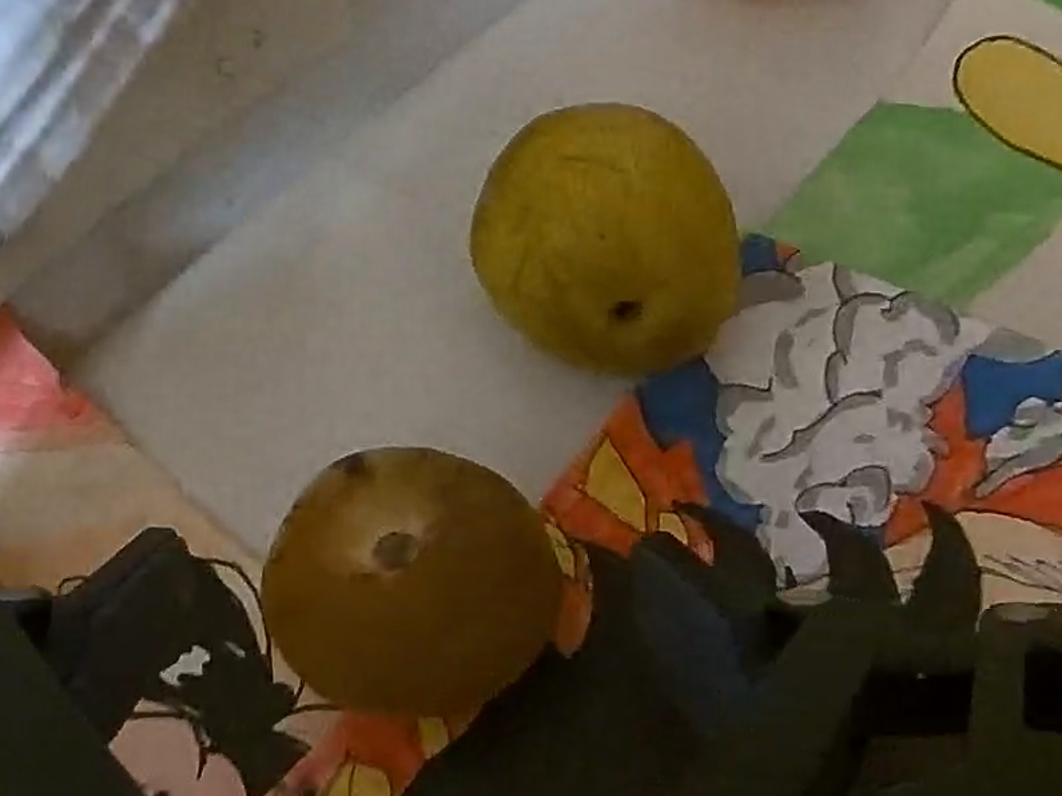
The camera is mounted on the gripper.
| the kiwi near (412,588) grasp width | 0.05 m |
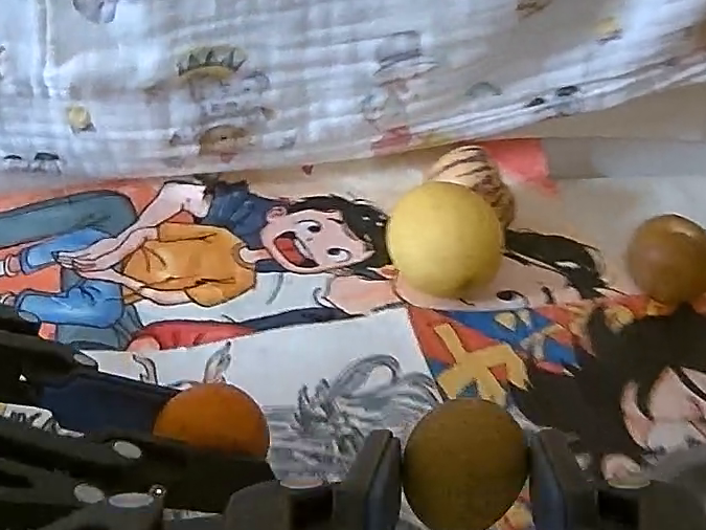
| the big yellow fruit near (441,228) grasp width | 0.05 m |
